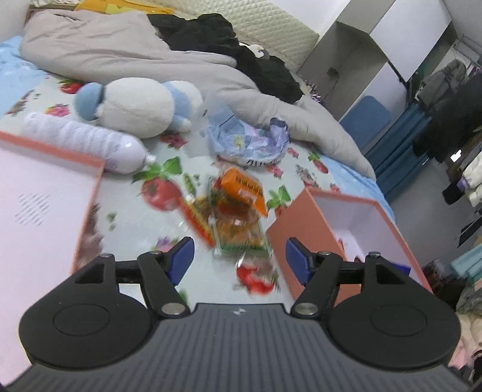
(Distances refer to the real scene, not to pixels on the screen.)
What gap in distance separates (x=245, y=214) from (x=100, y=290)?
323mm

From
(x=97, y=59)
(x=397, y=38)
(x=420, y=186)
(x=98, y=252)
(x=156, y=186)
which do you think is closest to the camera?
(x=98, y=252)

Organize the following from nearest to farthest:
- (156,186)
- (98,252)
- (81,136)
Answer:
1. (98,252)
2. (81,136)
3. (156,186)

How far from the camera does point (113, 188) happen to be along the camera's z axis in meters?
0.294

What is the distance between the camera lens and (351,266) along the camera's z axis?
92mm

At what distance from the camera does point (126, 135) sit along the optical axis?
30.0 cm

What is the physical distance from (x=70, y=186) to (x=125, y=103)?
14.7 centimetres

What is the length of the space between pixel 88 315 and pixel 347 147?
987mm

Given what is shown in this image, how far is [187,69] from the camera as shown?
498mm

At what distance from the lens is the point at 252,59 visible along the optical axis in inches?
29.48

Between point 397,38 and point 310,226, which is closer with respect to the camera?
point 310,226

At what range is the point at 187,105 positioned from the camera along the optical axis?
0.406m

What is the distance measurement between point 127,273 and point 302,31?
83.12 inches

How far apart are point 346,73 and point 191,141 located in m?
2.050

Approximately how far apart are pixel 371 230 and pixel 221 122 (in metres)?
0.463

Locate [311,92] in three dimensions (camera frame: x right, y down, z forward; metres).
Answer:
(0.705, -0.958, 2.013)

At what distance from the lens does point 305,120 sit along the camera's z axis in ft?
2.448

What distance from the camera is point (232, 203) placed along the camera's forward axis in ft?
1.242

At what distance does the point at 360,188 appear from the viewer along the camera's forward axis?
2.748 feet

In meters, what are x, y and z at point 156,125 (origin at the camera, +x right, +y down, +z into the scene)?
(-0.137, -0.105, 0.339)

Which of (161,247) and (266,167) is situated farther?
(266,167)

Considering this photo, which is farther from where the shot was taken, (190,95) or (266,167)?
(266,167)

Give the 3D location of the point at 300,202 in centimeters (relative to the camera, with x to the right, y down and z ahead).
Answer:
(9.4, 2.0, 34.2)
